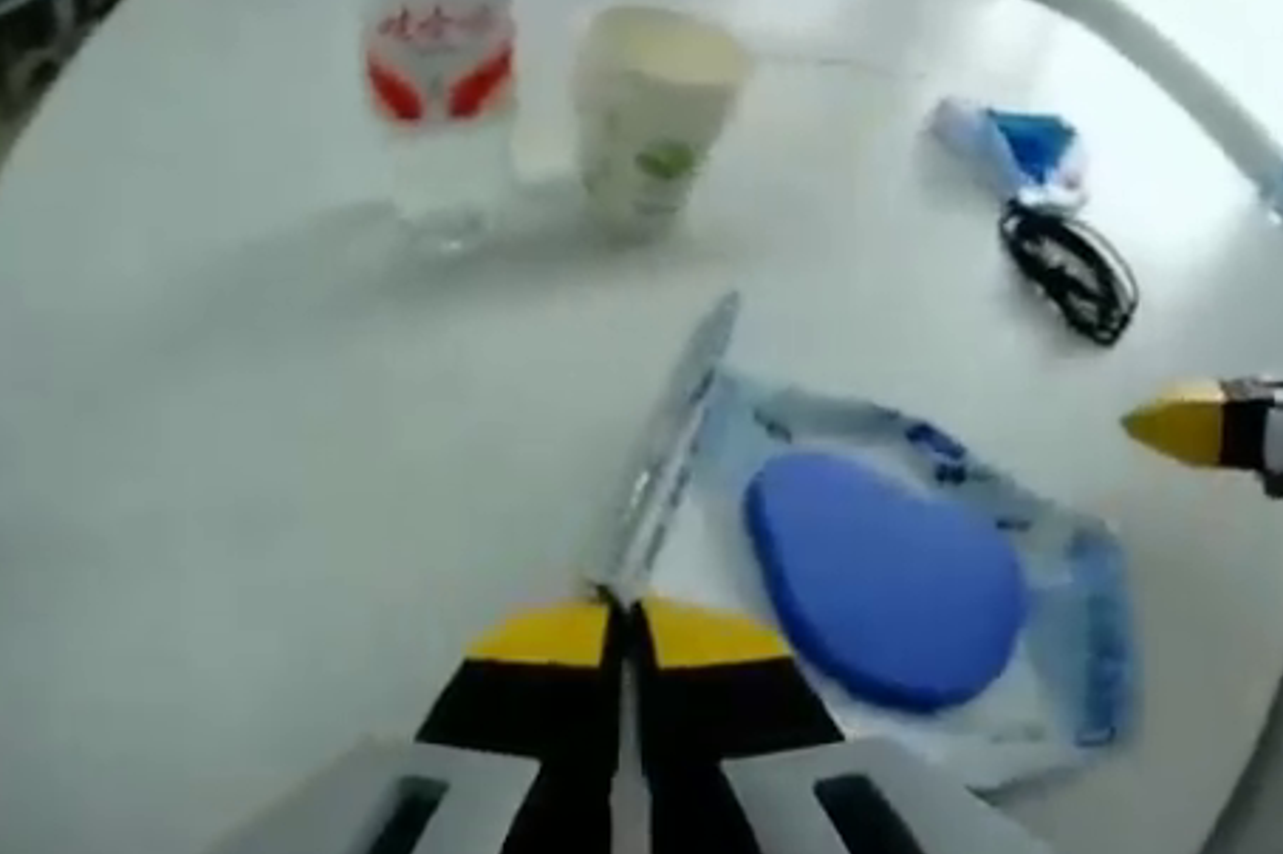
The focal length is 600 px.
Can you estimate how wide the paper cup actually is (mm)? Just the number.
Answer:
55
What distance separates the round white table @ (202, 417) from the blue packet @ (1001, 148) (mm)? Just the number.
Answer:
451
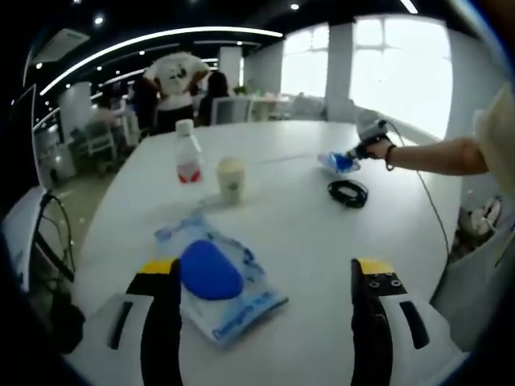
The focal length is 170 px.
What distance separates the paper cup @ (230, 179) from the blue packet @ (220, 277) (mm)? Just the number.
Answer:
180
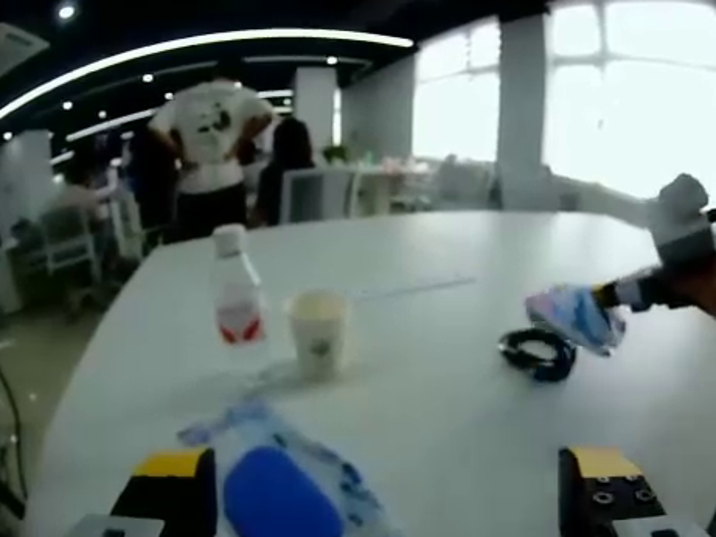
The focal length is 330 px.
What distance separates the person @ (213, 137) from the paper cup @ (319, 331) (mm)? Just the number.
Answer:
1618
